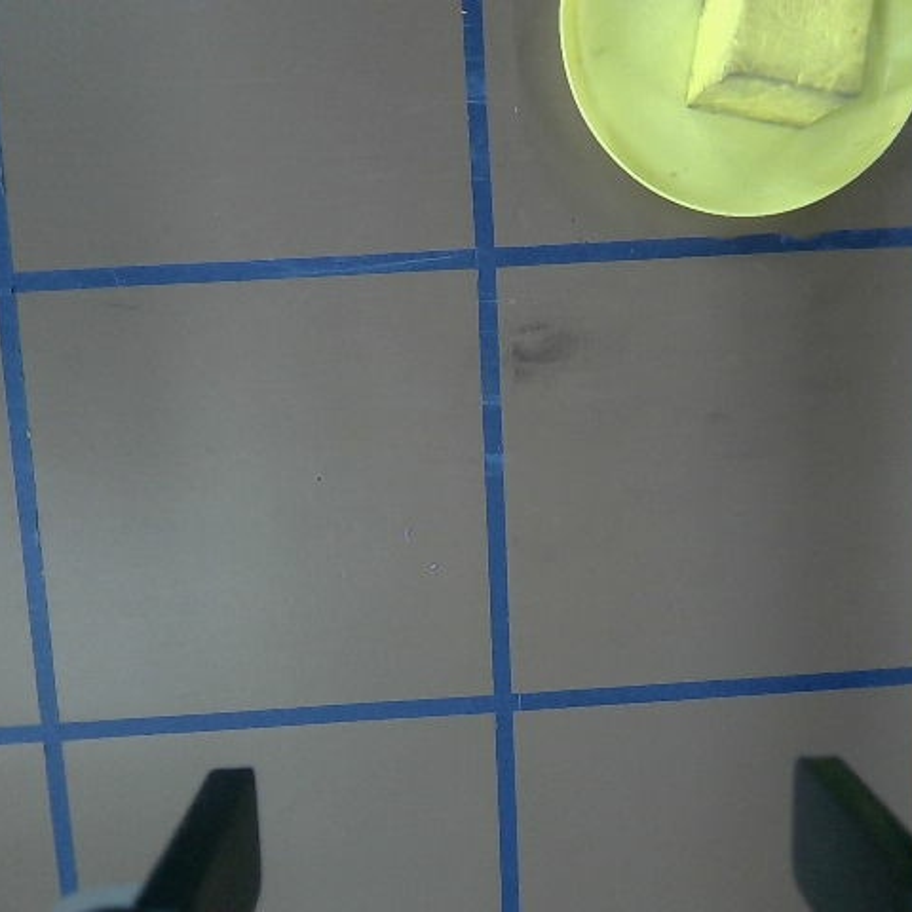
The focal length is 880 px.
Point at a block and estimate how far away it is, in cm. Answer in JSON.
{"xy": [776, 61], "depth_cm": 38.5}
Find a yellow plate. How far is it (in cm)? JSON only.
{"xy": [627, 48], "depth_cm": 43.5}
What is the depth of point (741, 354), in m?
0.461
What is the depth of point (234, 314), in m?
0.449
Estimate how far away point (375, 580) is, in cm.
47.0
